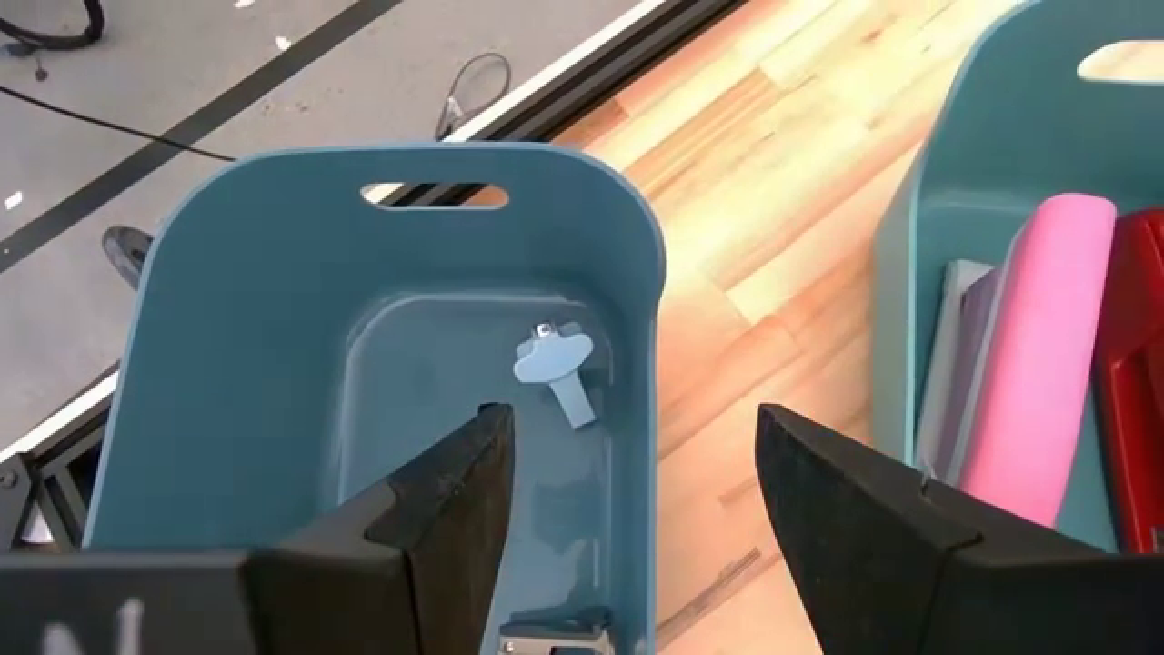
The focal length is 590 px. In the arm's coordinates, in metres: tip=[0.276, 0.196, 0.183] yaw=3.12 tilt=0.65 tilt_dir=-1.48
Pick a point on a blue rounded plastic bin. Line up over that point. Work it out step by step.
Blue rounded plastic bin: pixel (337, 317)
Where the gripper would land: (642, 473)
Offset right in the picture ≈ -0.154 m
Offset up in the picture ≈ 0.083 m
Picture right, in the arm's axes = (cos(yaw), sin(yaw)) = (cos(3.12), sin(3.12)) = (-1.000, 0.022)
Picture up, in the arm's axes = (-sin(yaw), cos(yaw)) = (-0.022, -1.000)
Move = offset right · picture right + offset up · picture up = -0.154 · (-1.000, 0.022) + 0.083 · (-0.022, -1.000) = (0.152, -0.086) m
Goal = tip + move = (0.276, 0.196) + (0.152, -0.086) = (0.428, 0.110) m
Distance to move = √(0.152² + (-0.086)²) = 0.175 m
Already lined up (within 0.02 m)? 0.175 ≥ 0.02, so no
